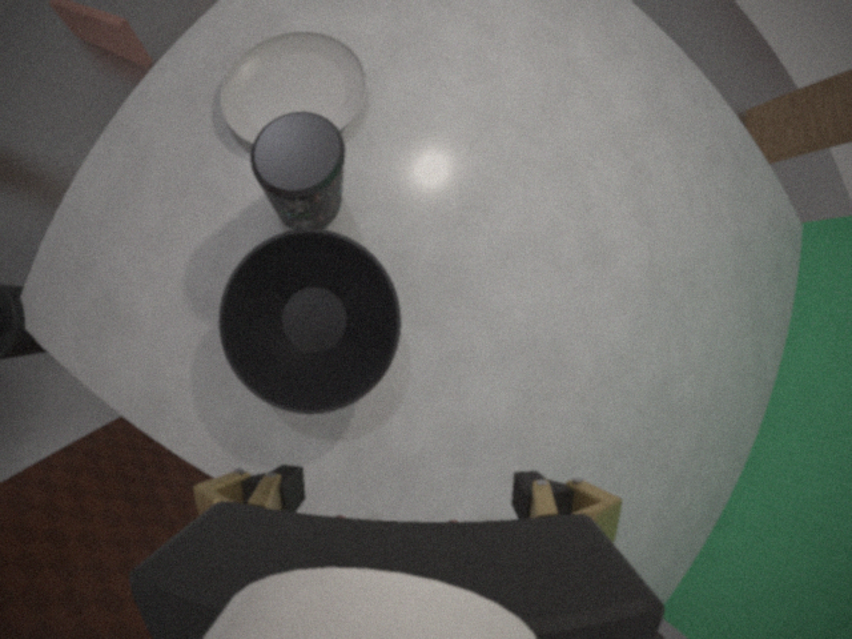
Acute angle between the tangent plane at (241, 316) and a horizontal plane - 66 deg
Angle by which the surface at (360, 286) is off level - 50 deg
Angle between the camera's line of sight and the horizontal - 77 deg
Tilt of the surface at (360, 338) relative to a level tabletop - 44 deg
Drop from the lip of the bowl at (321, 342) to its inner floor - 7.1 cm
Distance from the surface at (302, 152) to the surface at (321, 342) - 18.0 cm
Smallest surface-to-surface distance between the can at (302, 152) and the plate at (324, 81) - 1.7 cm
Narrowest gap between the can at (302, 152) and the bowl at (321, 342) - 1.2 cm
